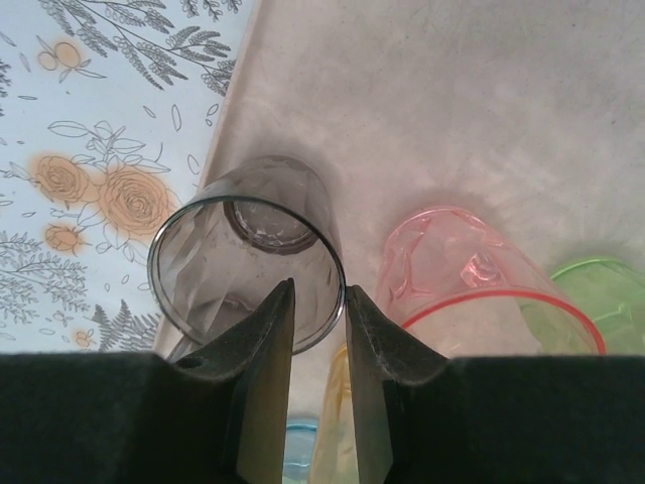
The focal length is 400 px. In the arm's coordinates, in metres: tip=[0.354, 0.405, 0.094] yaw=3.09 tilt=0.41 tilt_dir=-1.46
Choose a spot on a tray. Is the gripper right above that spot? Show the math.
Tray: pixel (454, 111)
Going straight down, the gripper lands at: (331, 216)
Offset right in the picture ≈ 0.057 m
Offset up in the picture ≈ 0.054 m
Picture right, in the arm's axes = (cos(yaw), sin(yaw)) = (cos(3.09), sin(3.09)) = (-0.999, 0.052)
Picture up, in the arm's axes = (-sin(yaw), cos(yaw)) = (-0.052, -0.999)
Move = offset right * picture right + offset up * picture up = 0.057 * (-0.999, 0.052) + 0.054 * (-0.052, -0.999) = (-0.060, -0.051) m
Target = tip + move = (0.354, 0.405) + (-0.060, -0.051) = (0.294, 0.354) m
Distance to move = sqrt((-0.060)^2 + (-0.051)^2) = 0.079 m
Lined up (within 0.02 m)? 0.079 >= 0.02, so no
